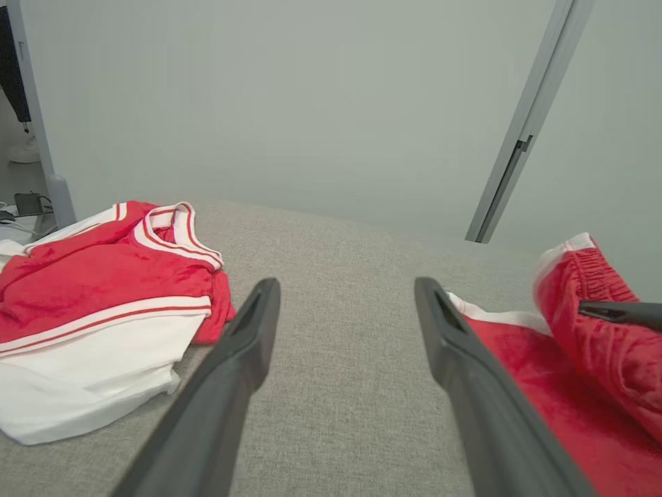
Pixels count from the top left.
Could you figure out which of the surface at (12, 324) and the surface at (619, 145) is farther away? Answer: The surface at (619, 145)
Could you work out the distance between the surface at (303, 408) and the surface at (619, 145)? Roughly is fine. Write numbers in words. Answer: Thirty-two inches
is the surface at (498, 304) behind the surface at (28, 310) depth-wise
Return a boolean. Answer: True
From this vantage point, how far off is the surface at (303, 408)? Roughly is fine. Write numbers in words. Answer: Nine inches
